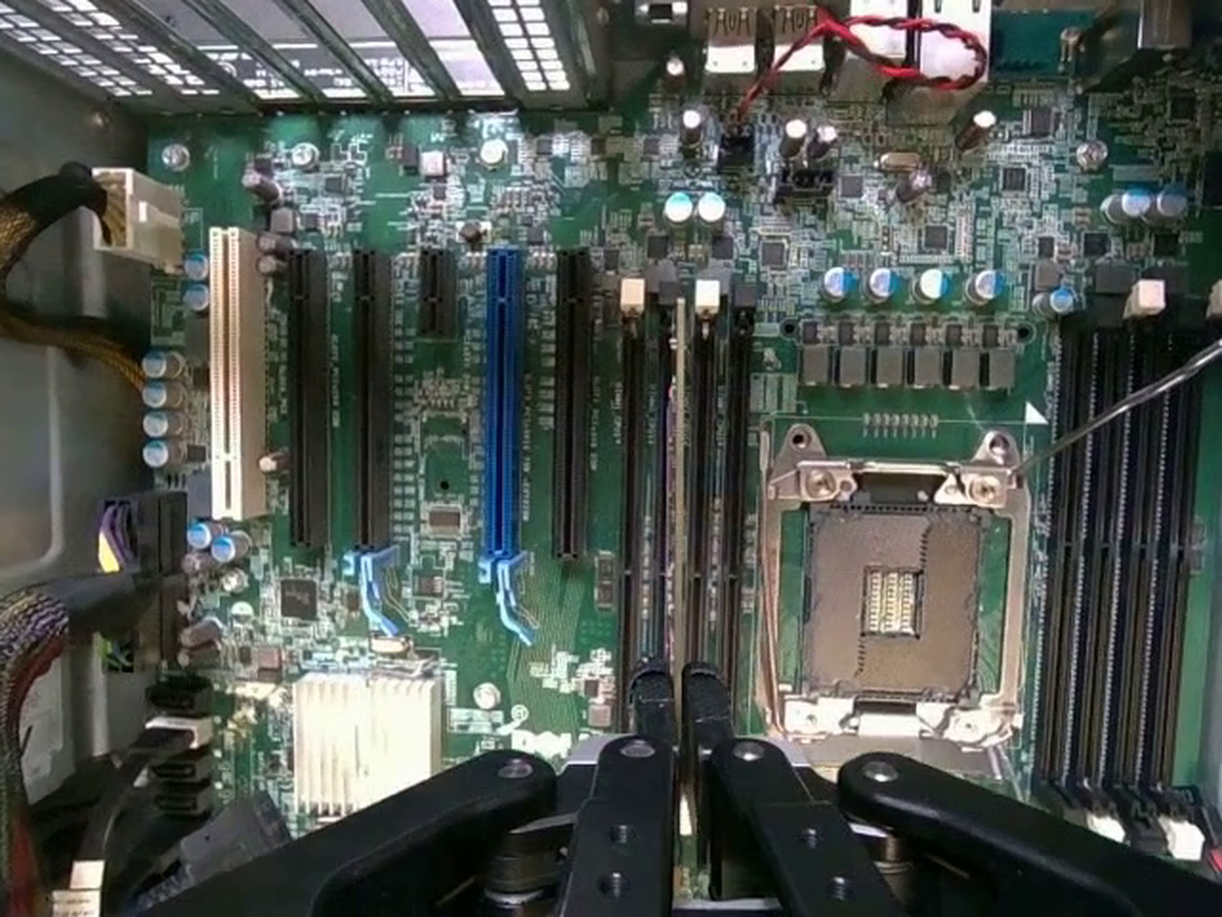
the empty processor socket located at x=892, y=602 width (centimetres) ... 5
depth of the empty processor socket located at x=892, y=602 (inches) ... 9
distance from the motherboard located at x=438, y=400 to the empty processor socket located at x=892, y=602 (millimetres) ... 149
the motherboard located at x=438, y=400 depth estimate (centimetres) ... 23
